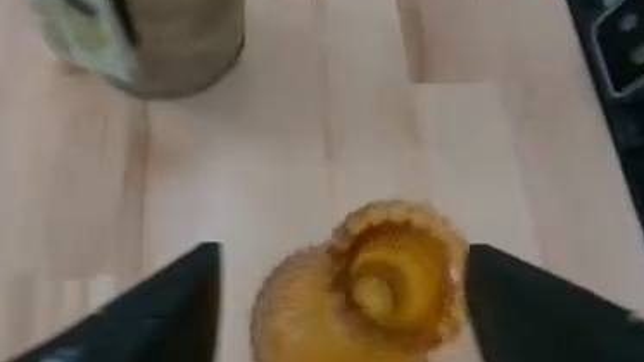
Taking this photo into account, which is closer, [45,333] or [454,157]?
[45,333]

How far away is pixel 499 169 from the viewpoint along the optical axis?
268 millimetres

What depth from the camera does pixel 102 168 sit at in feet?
0.78

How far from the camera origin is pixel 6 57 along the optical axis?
0.25 metres

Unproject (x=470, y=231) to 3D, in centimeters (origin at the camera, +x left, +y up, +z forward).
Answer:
(-6.5, -2.3, 25.1)

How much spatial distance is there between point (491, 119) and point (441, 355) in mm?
120

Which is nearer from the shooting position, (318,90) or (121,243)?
(121,243)

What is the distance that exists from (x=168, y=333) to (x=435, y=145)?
0.21 metres

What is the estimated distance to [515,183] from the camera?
0.27 metres

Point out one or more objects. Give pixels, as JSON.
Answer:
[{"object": "amber holder", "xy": [368, 305]}]

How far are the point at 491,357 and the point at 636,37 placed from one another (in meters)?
0.24

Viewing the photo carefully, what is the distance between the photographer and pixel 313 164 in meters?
0.25

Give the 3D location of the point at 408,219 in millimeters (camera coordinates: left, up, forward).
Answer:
(-22, -10, 144)

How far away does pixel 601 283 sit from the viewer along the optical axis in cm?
25.1

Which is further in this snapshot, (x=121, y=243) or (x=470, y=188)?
(x=470, y=188)

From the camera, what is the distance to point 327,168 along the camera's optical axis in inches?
9.99

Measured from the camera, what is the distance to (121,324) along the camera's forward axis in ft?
0.23

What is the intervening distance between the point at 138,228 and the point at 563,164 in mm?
200
